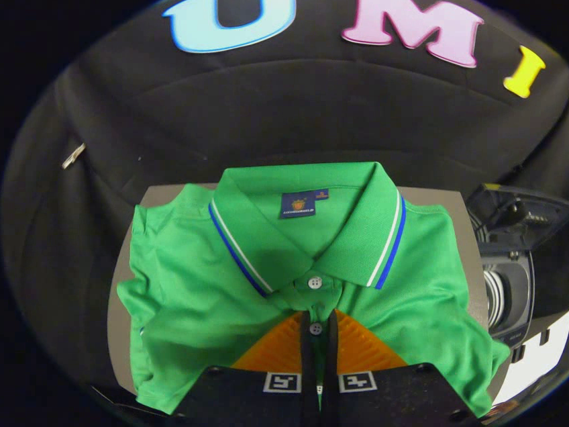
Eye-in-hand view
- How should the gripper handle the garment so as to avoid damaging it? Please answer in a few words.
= Grip the fabric gently, avoiding the buttons.
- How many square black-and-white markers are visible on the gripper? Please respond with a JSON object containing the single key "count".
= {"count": 2}
- How far does the camera sit from the green polo shirt @ 202,286? (in mm) Just the number.
= 152
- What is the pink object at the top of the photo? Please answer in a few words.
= A decorative letter M.
